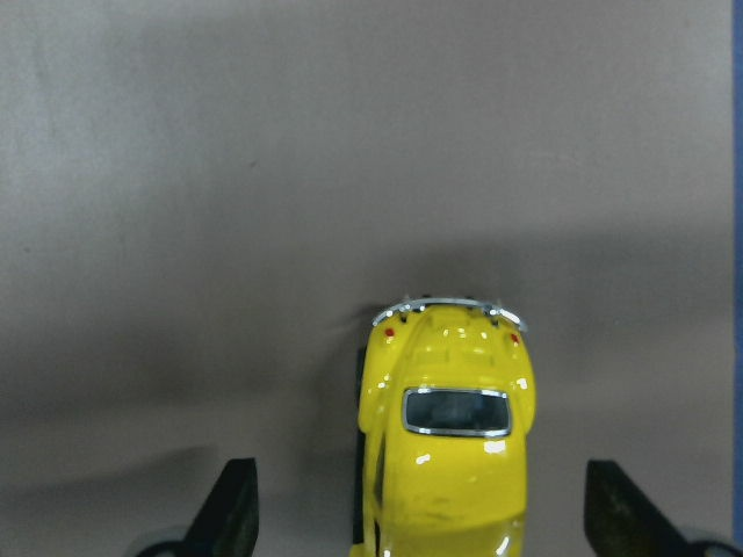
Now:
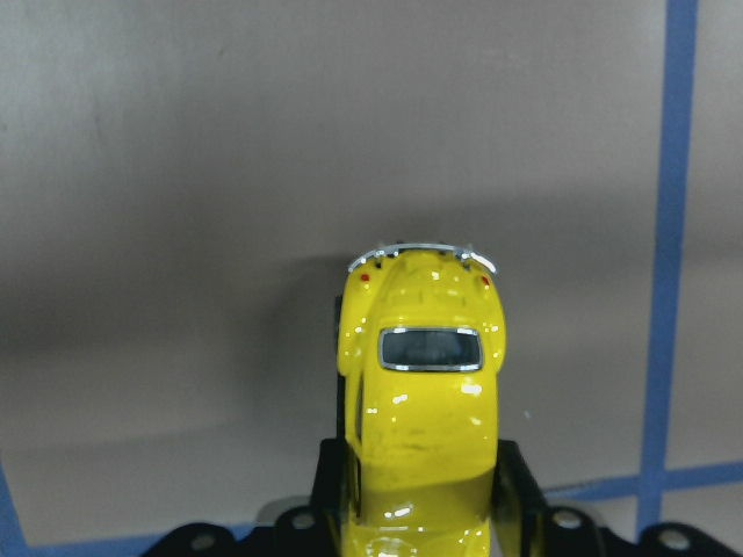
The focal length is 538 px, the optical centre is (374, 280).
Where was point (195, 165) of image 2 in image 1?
[225, 282]
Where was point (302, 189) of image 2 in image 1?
[339, 305]
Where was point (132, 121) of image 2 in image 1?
[159, 239]
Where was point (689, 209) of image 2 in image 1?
out of view
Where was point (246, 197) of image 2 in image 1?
[279, 315]
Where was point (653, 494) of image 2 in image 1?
out of view
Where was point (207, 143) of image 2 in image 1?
[237, 259]
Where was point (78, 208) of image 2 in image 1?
[101, 330]
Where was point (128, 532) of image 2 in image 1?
out of view
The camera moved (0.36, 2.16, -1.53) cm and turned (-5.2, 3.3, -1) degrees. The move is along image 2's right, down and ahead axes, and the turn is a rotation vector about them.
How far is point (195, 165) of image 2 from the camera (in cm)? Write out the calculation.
In image 1: (225, 282)
Lens distortion: small
With the camera's turn undone = (225, 282) rotated by (5.2, -3.3, 1) degrees = (191, 230)
Parallax in y = 230 - 165 = 65 px
Pixels from centre = 230 - 280 = -50 px
Depth = (focal length * move down - pixels from centre * move ahead) / parallax = (538 * 2.16 - (-50) * (-1.53)) / 65 = (1162.08 - 76.5) / 65 = 1085.58 / 65 = 16.7 cm
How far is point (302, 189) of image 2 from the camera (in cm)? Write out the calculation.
In image 1: (339, 305)
Lens distortion: small
With the camera's turn undone = (339, 305) rotated by (5.2, -3.3, 1) degrees = (308, 255)
Parallax in y = 255 - 189 = 66 px
Pixels from centre = 255 - 280 = -25 px
Depth = (focal length * move down - pixels from centre * move ahead) / parallax = (538 * 2.16 - (-25) * (-1.53)) / 66 = (1162.08 - 38.25) / 66 = 1123.83 / 66 = 17.0 cm
